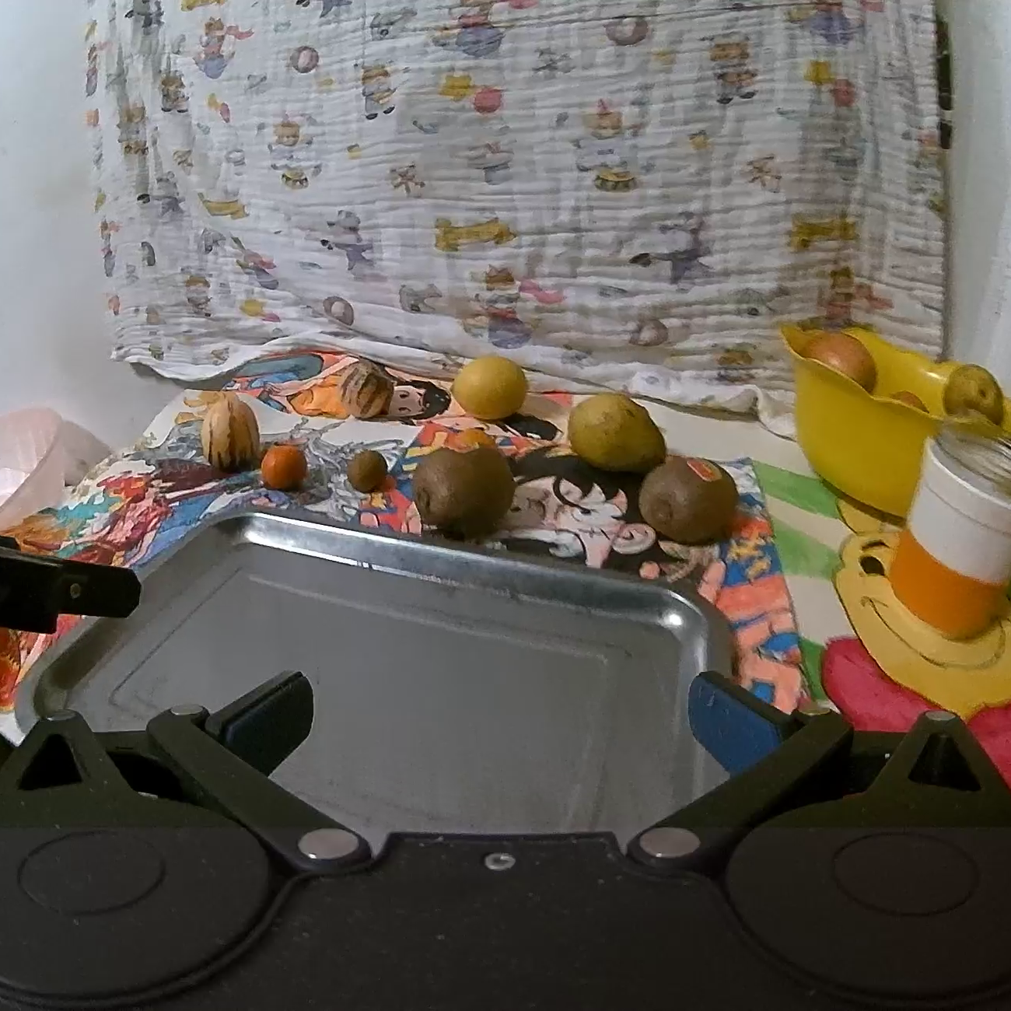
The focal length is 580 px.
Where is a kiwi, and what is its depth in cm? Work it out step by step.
Position in the image: (461, 493)
Opposite edges: (412, 491), (513, 491)
Apparent size = 513 - 412 = 101 px
Actual size ≈ 6.0 cm
Distance = focal length * actual size / apparent size = 580 * 6.0 / 101 = 34.5 cm
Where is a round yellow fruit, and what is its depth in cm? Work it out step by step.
Position in the image: (491, 387)
Opposite edges: (467, 363), (516, 412)
Apparent size = sqrt((516 - 467)^2 + (412 - 363)^2) = 69 px
Actual size ≈ 6.0 cm
Distance = focal length * actual size / apparent size = 580 * 6.0 / 69 = 50.4 cm
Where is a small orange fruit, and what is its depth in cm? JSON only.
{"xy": [284, 468], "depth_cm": 39.0}
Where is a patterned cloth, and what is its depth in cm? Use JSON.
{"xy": [599, 191], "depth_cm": 43.1}
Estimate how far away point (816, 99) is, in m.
0.326
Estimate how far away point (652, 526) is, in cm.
34.6
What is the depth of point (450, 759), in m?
0.215
